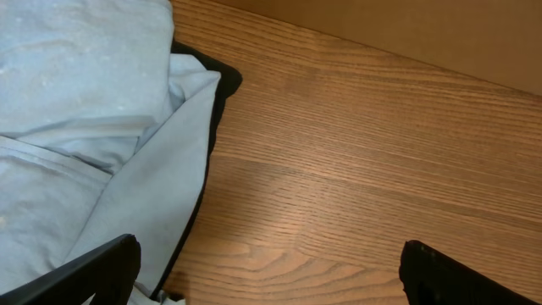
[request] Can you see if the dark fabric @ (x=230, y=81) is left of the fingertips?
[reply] yes
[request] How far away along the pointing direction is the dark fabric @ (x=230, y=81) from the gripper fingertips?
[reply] ~22.8 cm
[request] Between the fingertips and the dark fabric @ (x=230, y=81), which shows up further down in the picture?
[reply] the fingertips
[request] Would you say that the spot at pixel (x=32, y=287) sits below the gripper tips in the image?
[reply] yes
